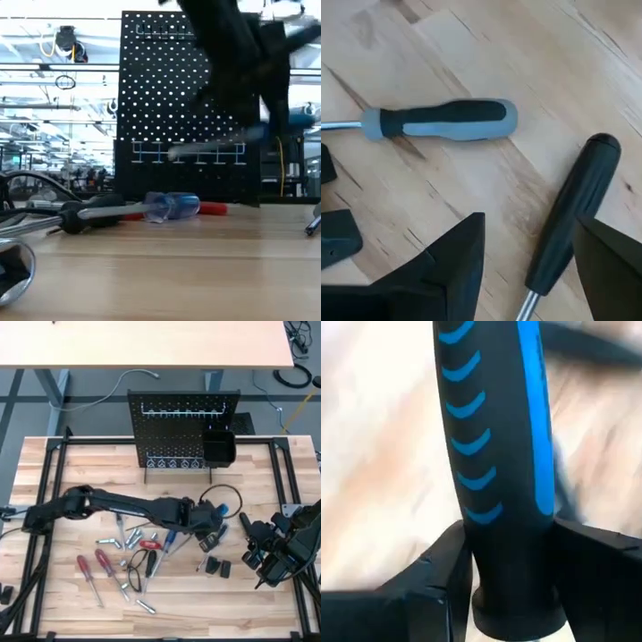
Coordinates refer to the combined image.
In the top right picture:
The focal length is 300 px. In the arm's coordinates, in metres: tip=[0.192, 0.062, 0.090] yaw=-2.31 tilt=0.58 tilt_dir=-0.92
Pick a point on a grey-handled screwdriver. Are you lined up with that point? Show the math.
Grey-handled screwdriver: at (434, 119)
Spot straight below the gripper: (499, 229)
Offset right in the image ≈ -0.045 m
Offset up in the image ≈ 0.069 m
Image right, in the arm's axes = (cos(yaw), sin(yaw)) = (cos(-2.31), sin(-2.31)) = (-0.674, -0.739)
Image up, in the arm's axes = (-sin(yaw), cos(yaw)) = (0.739, -0.674)
Move = offset right × image right + offset up × image up = -0.045 × (-0.674, -0.739) + 0.069 × (0.739, -0.674) = (0.081, -0.013) m
Goal = tip + move = (0.192, 0.062) + (0.081, -0.013) = (0.273, 0.049) m
Length of the move = √(0.081² + (-0.013)²) = 0.082 m
Lined up (within 0.02 m)? 0.082 ≥ 0.02, so no
